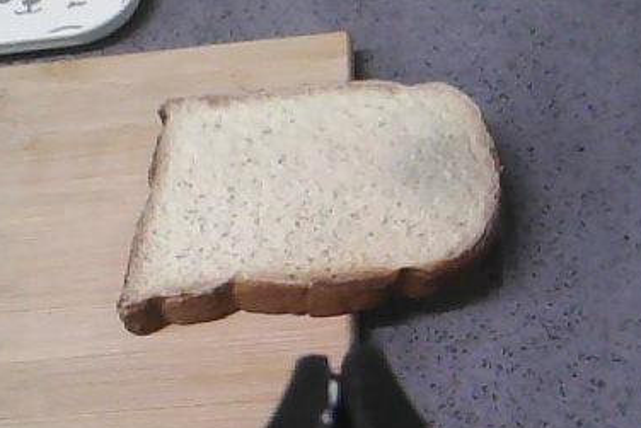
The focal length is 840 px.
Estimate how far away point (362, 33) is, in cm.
43.5
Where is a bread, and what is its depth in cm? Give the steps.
Location: (331, 200)
Edge pixels: (140, 218), (498, 183)
Apparent size = √((498 - 140)² + (218 - 183)²) = 360 px
Physical size ≈ 13.6 cm
Distance from the camera = focal length · physical size / apparent size = 840 · 13.6 / 360 = 31.7 cm
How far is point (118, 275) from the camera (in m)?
0.33
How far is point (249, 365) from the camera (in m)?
0.29
